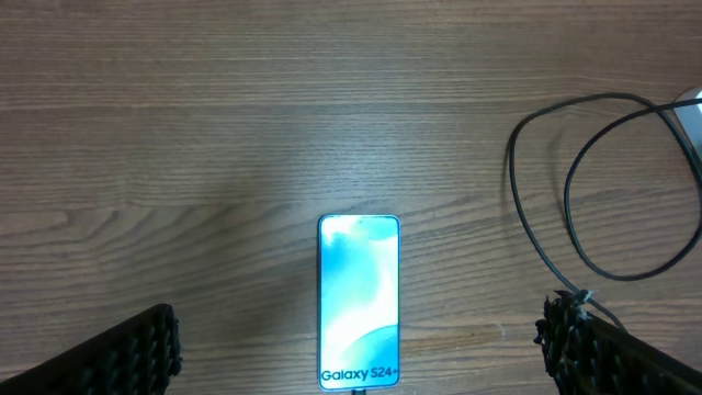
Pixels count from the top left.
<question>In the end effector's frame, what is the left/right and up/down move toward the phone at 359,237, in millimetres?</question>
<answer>Right: 7 millimeters; down: 105 millimeters.</answer>
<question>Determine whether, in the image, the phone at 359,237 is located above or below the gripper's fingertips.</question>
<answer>Above.</answer>
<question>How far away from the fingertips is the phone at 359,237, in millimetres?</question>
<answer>234 millimeters.</answer>
